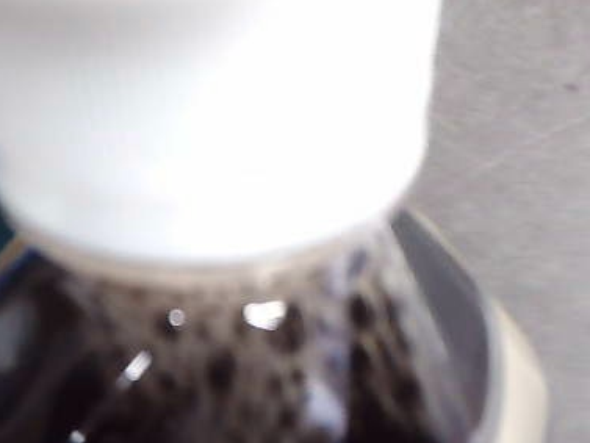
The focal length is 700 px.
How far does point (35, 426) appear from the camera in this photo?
23.9 cm

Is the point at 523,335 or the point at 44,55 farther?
the point at 523,335

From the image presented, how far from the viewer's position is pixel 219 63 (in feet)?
0.897

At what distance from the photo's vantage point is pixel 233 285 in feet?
0.743

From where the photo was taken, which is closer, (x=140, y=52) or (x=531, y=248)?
(x=140, y=52)

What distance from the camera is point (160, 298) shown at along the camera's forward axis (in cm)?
21.9

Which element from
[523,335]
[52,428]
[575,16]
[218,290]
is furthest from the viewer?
[575,16]

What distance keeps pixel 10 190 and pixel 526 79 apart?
26.9 centimetres

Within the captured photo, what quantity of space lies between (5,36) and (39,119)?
0.105 ft

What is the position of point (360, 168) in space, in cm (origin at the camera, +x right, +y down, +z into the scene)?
(2.8, -2.3, 30.6)

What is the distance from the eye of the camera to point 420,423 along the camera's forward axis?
27.7 cm

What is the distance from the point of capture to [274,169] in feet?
0.924

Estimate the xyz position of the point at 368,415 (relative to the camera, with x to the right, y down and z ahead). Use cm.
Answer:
(1.1, 2.8, 10.5)

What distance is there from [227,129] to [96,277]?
7.9 cm

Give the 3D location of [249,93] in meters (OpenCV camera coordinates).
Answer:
(-0.018, -0.052, 0.282)

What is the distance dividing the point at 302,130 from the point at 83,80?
10.0 cm

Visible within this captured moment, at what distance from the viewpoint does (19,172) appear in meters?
0.240

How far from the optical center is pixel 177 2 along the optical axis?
26.5cm

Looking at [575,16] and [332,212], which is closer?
[332,212]

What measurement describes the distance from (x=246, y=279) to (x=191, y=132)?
0.203 feet

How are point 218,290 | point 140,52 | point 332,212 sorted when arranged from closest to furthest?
point 218,290 → point 140,52 → point 332,212

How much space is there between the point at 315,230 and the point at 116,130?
0.084 metres

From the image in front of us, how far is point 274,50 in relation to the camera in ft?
0.975
